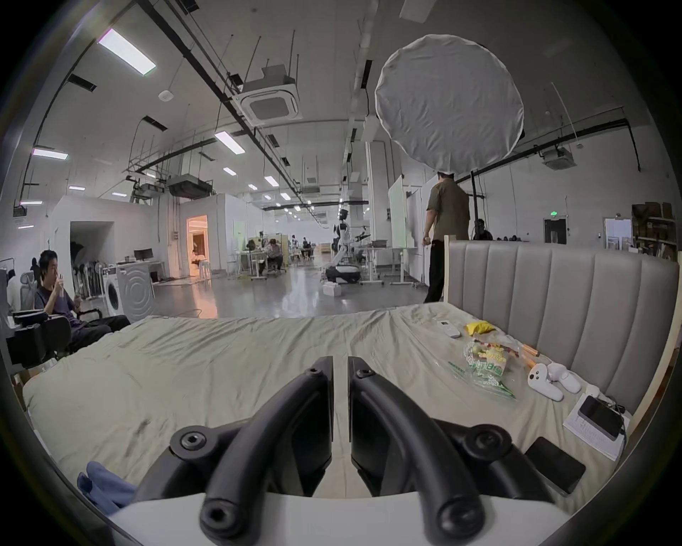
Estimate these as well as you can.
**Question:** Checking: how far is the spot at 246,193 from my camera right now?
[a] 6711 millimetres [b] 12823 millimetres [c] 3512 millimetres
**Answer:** a

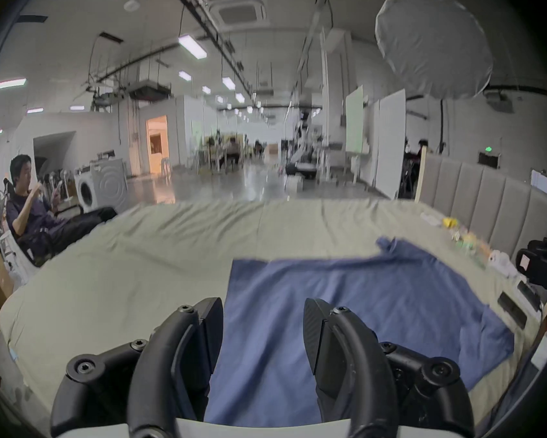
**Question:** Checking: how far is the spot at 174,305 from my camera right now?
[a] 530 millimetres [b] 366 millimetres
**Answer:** b

